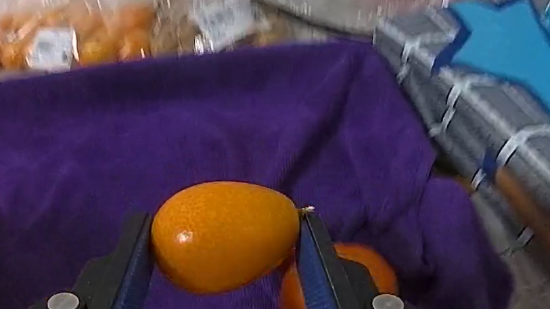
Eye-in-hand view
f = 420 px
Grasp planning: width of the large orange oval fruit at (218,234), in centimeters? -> About 4.0 cm
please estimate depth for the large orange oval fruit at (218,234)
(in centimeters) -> About 10.3 cm
